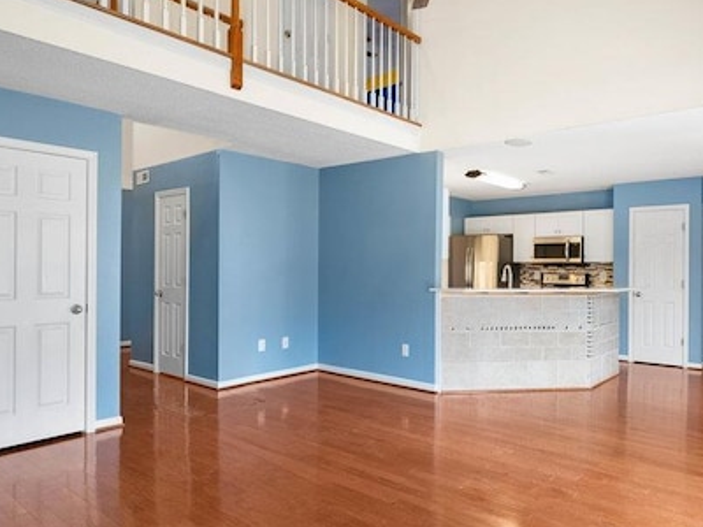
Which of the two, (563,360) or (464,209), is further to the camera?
(464,209)

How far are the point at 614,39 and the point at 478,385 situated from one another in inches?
127

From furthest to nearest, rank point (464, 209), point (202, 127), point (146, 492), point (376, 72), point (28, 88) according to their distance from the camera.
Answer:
point (464, 209) → point (376, 72) → point (202, 127) → point (28, 88) → point (146, 492)

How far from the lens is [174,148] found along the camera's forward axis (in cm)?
602

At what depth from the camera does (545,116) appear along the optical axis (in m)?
4.25

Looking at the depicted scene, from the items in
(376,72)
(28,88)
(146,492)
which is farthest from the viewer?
(376,72)

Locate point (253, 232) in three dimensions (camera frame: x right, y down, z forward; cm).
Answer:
(-99, -32, 566)

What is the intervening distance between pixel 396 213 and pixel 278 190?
4.38 feet

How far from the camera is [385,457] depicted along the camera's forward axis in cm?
343

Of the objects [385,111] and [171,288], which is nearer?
[385,111]

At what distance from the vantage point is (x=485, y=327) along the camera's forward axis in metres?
5.07

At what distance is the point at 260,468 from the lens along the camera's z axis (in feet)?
10.9

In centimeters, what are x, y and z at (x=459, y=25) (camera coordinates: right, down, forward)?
(101, -221, 485)

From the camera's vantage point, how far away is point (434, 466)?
325cm

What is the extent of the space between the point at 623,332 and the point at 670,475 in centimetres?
393

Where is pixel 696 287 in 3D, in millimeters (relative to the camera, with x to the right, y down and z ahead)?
(4116, 282, 5976)

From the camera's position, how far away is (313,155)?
17.9ft

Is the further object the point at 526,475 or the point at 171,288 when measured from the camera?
the point at 171,288

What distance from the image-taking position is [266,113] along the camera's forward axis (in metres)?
3.95

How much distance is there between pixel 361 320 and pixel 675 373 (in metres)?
3.66

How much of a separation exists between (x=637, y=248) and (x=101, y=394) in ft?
19.7

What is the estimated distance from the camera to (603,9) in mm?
3908

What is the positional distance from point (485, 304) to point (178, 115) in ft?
10.2
